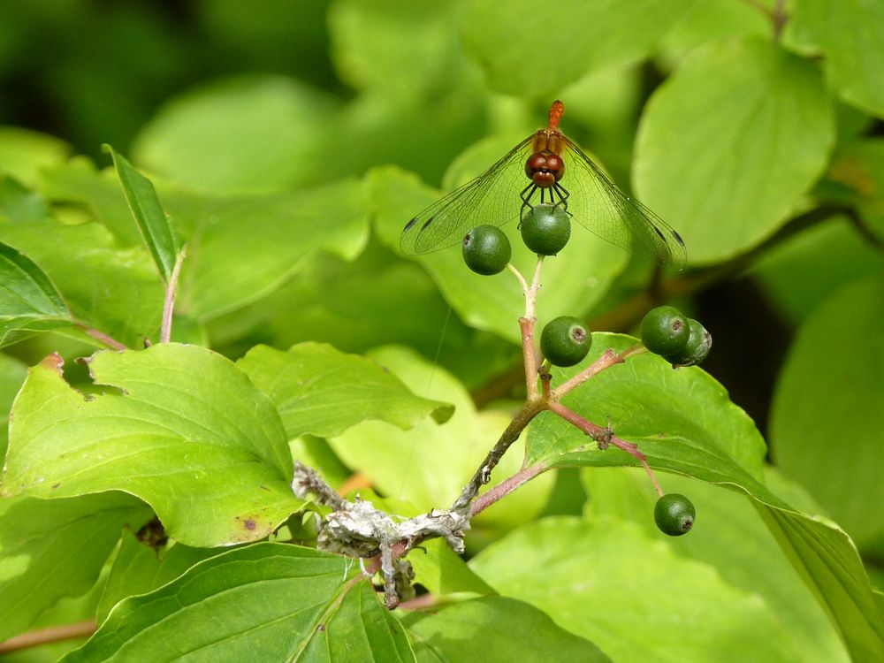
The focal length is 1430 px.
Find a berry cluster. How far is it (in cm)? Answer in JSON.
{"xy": [577, 336], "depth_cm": 22.0}
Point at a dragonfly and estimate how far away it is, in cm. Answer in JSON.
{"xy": [548, 187], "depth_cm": 28.1}
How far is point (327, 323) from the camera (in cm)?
34.4
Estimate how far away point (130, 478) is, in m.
0.226
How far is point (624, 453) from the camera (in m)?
0.235
